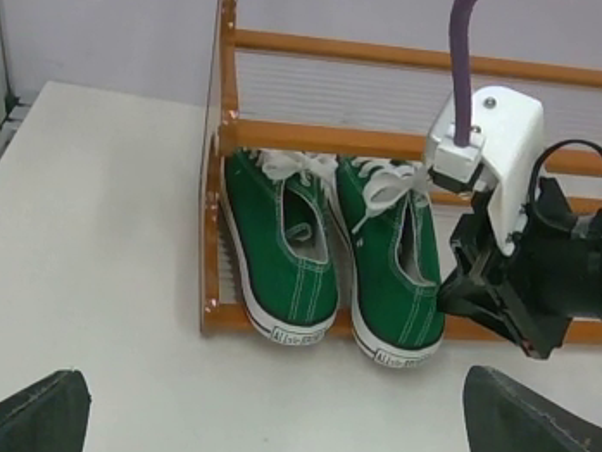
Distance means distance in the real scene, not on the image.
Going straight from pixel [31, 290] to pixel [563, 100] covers 459 mm.
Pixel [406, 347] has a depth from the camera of 470 mm.
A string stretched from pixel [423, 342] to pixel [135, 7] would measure 440 mm.
